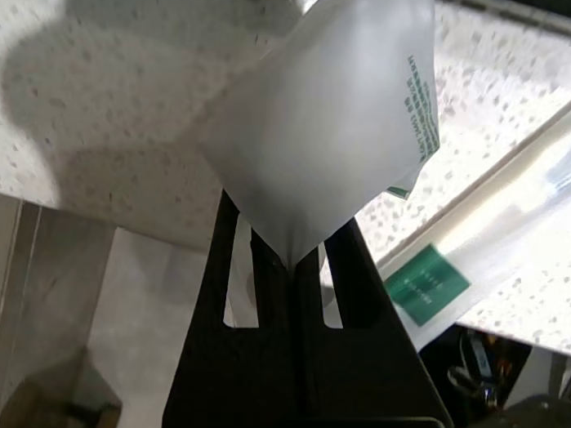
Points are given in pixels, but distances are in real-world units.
- line length the point at (147,266) to the point at (42,301): 51 cm
- depth reading for the point at (19,119): 20 cm
- camera-to-point at (118,162) distance: 21 cm
- the point at (42,301) depth value: 67 cm
- distance to the point at (147,266) minus distance to the point at (20,286): 63 cm
- the point at (469,285) depth (from camera): 23 cm
- the point at (453,55) distance to camera: 20 cm
